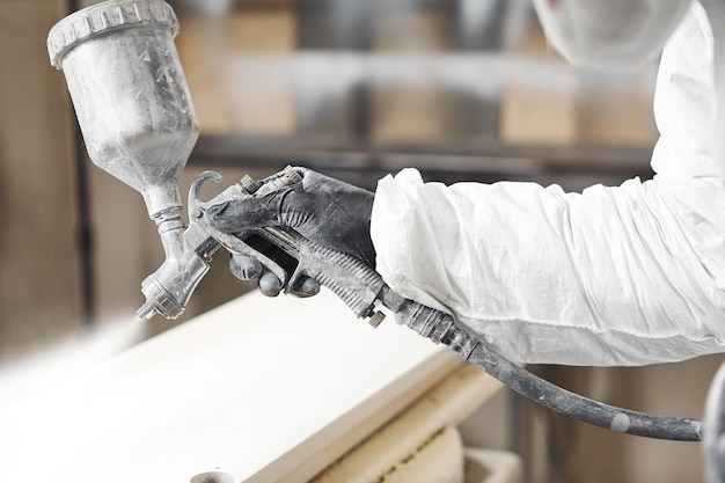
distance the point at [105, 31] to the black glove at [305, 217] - 0.9 feet
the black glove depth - 4.5 feet
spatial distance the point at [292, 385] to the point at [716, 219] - 2.1 feet
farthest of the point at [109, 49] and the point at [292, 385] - the point at [292, 385]
